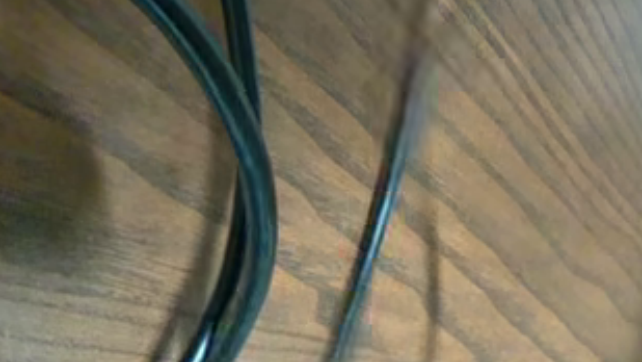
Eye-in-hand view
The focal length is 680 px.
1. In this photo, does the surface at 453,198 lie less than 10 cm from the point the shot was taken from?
No
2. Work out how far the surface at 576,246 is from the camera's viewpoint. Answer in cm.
26.1
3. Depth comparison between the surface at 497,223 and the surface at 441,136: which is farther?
surface at 497,223
